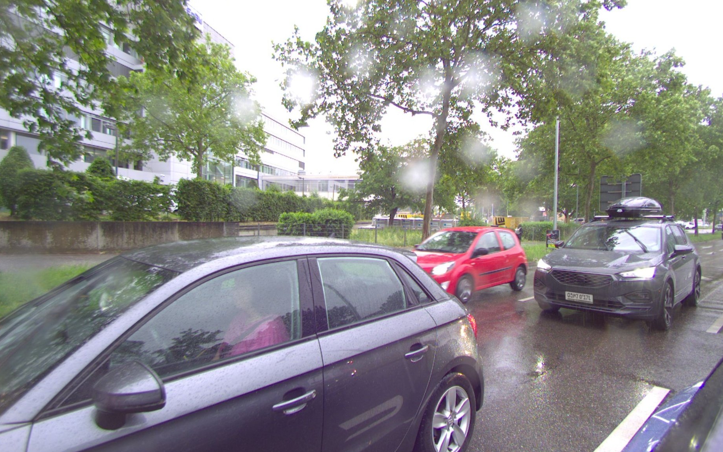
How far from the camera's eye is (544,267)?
6597 millimetres

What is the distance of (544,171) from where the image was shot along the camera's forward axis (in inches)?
990

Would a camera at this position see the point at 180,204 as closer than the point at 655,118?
Yes

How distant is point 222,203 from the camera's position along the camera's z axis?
19.3 meters

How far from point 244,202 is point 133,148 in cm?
1192

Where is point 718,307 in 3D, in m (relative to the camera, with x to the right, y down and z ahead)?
(6.67, 1.45, 7.43)

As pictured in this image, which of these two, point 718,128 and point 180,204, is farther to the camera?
point 718,128

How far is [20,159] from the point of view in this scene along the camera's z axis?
46.4 ft

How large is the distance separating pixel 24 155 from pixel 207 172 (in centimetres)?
4679

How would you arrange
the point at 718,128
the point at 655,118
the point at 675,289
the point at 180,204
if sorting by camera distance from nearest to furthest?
the point at 675,289 < the point at 180,204 < the point at 655,118 < the point at 718,128

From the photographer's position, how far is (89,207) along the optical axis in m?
17.7

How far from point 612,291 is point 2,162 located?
61.8 ft

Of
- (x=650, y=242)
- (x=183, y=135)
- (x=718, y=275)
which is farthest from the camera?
(x=183, y=135)

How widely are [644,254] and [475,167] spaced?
481 inches

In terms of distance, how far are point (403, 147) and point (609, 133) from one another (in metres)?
15.9

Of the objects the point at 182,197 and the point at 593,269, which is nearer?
the point at 593,269

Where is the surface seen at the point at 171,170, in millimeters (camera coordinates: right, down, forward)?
(-25377, -7207, 51359)

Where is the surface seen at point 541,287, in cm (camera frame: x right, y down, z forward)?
(302, 99, 660)

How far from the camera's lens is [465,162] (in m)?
15.5

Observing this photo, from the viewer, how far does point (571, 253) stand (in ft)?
21.3

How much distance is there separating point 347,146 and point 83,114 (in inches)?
328

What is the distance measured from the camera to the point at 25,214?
44.2 feet

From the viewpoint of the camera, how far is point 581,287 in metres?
6.00
